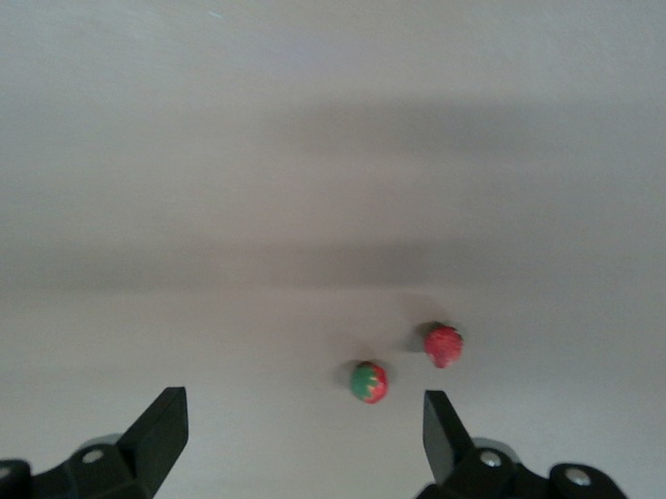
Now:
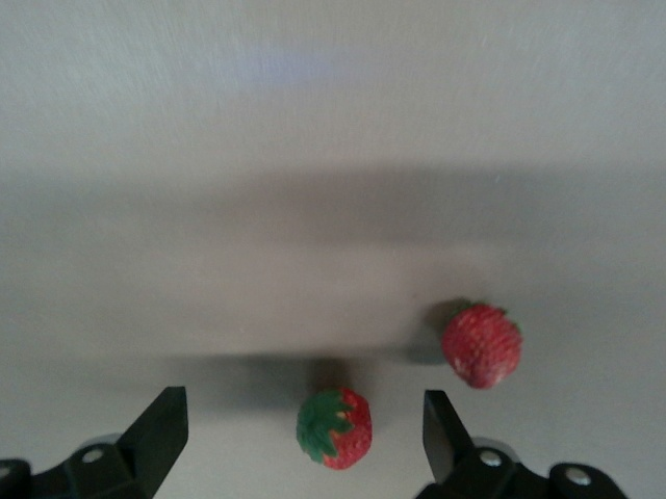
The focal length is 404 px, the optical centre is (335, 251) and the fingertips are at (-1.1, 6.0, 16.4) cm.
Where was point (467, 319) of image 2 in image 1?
[436, 334]
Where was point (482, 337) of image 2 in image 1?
[443, 344]
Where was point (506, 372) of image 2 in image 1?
[453, 360]
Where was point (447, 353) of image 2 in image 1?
[426, 350]
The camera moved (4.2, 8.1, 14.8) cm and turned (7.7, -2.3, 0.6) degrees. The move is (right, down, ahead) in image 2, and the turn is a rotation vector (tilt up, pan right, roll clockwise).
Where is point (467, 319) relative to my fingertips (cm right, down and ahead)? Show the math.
In image 1: (436, 334)
Lens distortion: small
Without the rotation = (436, 334) rotated by (-7.7, 2.3, -0.6) degrees = (459, 393)
Disparity in y = 393 − 319 = 74 px
Pixels from centre = 393 − 251 = 142 px
Depth = (focal length × move down − pixels from centre × move ahead) / disparity = (404 × 8.1 − 142 × 14.8) / 74 = (3272.4 − 2101.6) / 74 = 1170.8 / 74 = 15.8 cm
Right of the camera = (x − centre x) × depth / focal length = (467 − 335) × 15.8 / 404 = 5.2 cm
Down from the camera = (y − centre y) × depth / focal length = (319 − 251) × 15.8 / 404 = 2.7 cm
Offset = (right, down, depth) − fingertips = (5.2, 2.7, 15.8) − (-1.1, 6.0, 16.4) = (6.3, -3.3, -0.6) cm
If I closed now, would that point be between the fingertips? no
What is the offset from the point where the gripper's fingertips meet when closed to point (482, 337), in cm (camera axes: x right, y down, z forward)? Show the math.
In image 1: (443, 344)
Lens distortion: small
Without the rotation = (443, 344) rotated by (-7.7, 2.3, -0.6) degrees = (467, 404)
Disparity in y = 404 − 337 = 67 px
Pixels from centre = 404 − 251 = 153 px
Depth = (focal length × move down − pixels from centre × move ahead) / disparity = (404 × 8.1 − 153 × 14.8) / 67 = (3272.4 − 2264.4) / 67 = 1008 / 67 = 15.0 cm
Right of the camera = (x − centre x) × depth / focal length = (482 − 335) × 15.0 / 404 = 5.5 cm
Down from the camera = (y − centre y) × depth / focal length = (337 − 251) × 15.0 / 404 = 3.2 cm
Offset = (right, down, depth) − fingertips = (5.5, 3.2, 15.0) − (-1.1, 6.0, 16.4) = (6.6, -2.8, -1.4) cm
If I closed now, would that point be between the fingertips? no
